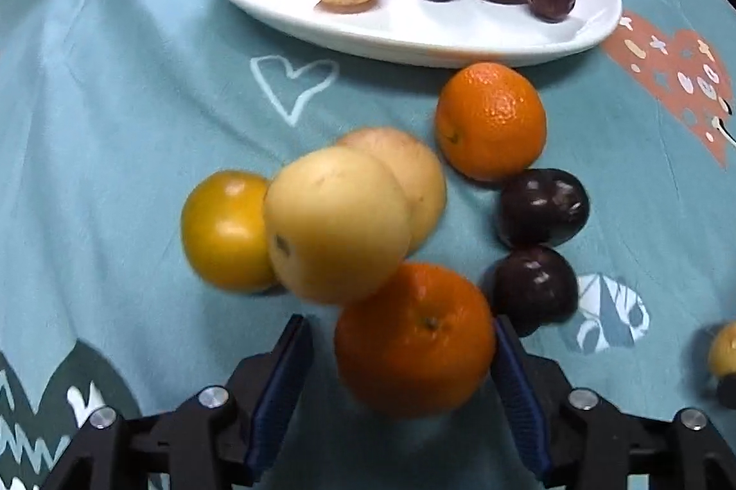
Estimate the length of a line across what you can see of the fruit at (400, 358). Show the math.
True size: about 4.5 cm
Edges: (353, 394), (483, 295)
Apparent size = sqrt((483 - 353)^2 + (394 - 295)^2) = 163 px
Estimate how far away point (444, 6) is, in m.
0.19
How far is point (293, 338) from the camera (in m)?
0.10
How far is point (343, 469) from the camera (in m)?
0.10
